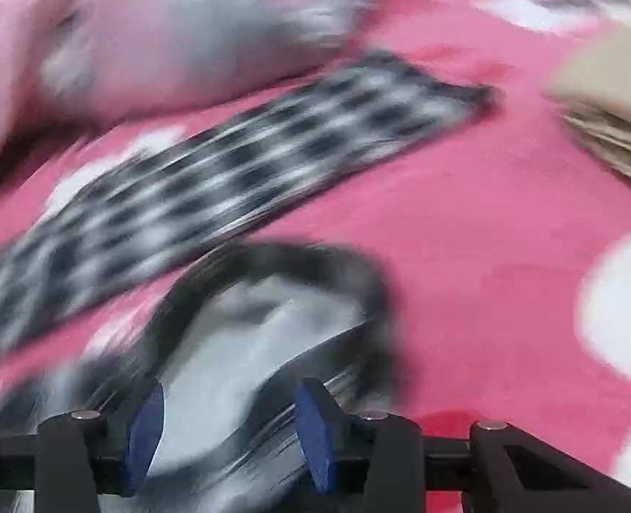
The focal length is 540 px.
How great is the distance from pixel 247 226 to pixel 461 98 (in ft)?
0.66

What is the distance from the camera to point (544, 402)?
0.18m

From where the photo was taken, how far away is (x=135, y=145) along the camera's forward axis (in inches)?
24.21

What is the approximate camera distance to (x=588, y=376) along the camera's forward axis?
183 mm

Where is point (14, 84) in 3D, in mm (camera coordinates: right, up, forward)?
(-417, 249, 654)

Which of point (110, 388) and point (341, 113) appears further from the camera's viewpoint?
point (341, 113)

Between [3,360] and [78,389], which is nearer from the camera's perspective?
[78,389]

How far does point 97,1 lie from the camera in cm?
61.3

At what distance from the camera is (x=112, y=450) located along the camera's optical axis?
0.08 meters

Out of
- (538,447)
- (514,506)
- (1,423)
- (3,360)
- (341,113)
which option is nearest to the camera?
(514,506)

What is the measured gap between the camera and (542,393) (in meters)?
0.19

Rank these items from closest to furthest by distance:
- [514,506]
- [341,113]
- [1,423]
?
[514,506], [1,423], [341,113]

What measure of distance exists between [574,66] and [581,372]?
0.710 ft

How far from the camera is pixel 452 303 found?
0.24 metres

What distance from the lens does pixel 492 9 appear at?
23.06 inches

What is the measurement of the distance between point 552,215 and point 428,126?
0.15 meters

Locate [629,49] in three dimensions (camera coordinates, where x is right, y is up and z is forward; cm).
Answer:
(21.0, 13.2, 29.3)

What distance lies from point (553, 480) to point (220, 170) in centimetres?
42.4

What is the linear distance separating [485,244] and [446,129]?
5.67 inches

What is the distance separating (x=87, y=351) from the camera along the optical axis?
1.001ft

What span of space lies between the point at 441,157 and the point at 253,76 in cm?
31.1

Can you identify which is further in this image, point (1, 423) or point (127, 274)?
point (127, 274)

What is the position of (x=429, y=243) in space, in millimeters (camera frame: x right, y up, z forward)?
(61, 7, 288)
